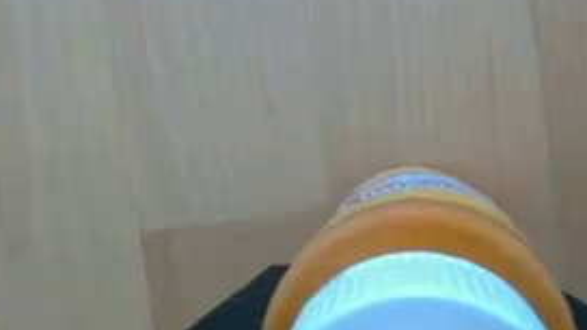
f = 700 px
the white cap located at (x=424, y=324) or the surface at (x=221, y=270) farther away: surface at (x=221, y=270)
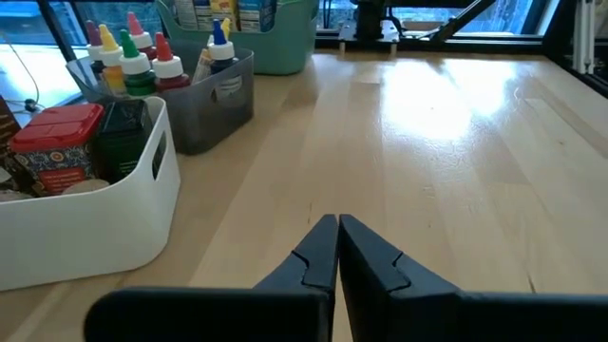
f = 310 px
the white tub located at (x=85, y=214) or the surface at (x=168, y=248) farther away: surface at (x=168, y=248)
